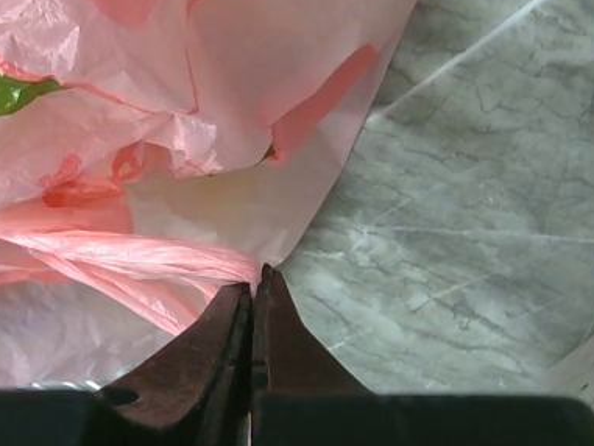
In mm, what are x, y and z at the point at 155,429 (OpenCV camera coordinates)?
(-10, 14, 42)

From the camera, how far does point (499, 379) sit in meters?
0.262

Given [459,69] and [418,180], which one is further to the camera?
[418,180]

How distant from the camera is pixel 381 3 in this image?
172 mm

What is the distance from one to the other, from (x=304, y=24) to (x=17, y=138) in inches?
3.11

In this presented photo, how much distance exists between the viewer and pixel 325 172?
8.87 inches

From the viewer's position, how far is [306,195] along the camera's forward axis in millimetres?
225

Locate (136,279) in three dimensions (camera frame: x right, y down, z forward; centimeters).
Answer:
(-3.9, 1.4, 14.8)

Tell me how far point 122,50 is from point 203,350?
0.064m

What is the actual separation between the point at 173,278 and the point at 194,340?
0.153 ft

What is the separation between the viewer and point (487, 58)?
0.193 metres

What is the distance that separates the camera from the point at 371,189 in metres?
0.235

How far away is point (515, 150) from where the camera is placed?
0.206 m

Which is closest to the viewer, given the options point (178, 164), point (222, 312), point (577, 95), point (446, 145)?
point (222, 312)

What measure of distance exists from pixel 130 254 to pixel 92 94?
37 mm

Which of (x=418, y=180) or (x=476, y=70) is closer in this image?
(x=476, y=70)

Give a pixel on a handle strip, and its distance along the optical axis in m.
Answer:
(128, 248), 0.140 m

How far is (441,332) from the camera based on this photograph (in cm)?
26.0
